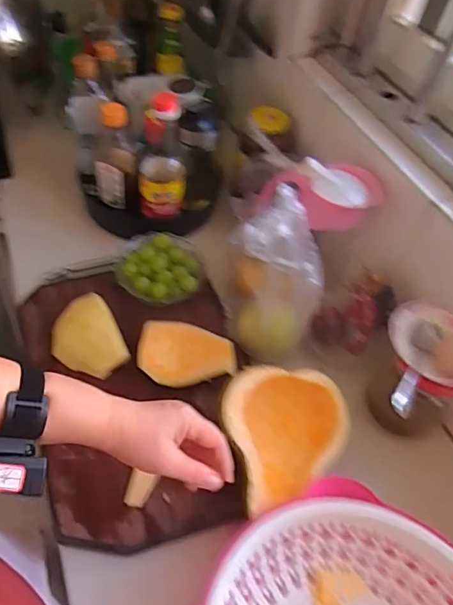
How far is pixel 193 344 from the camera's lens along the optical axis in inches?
26.86

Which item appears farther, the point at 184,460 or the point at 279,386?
the point at 279,386

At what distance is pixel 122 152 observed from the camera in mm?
793

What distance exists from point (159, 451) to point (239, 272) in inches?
14.74

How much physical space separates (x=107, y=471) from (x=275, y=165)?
0.51 m

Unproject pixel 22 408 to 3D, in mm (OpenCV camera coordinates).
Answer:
(-167, 85, 400)

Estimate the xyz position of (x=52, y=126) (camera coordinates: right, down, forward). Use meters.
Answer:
(-0.365, -0.369, 1.000)

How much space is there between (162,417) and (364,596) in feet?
1.03

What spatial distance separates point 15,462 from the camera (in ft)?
1.32

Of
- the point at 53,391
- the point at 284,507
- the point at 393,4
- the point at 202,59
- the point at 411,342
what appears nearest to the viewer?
the point at 53,391

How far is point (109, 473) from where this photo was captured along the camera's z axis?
602 mm

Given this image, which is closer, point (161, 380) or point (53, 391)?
point (53, 391)

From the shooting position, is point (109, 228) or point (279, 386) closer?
point (279, 386)

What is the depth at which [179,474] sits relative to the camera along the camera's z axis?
0.46 m

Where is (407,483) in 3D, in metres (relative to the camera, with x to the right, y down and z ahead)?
(0.226, 0.229, 0.705)

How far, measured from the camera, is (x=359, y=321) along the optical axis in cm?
74.1

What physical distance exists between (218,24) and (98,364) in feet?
2.13

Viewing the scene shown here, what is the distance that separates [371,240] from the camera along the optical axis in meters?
0.74

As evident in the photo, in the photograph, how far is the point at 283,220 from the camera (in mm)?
589

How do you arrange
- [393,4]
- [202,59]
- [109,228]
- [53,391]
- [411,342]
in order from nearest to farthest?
1. [53,391]
2. [411,342]
3. [393,4]
4. [109,228]
5. [202,59]

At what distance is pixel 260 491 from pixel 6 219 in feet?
2.31

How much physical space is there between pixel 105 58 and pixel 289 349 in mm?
560

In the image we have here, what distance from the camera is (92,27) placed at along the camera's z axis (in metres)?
0.96
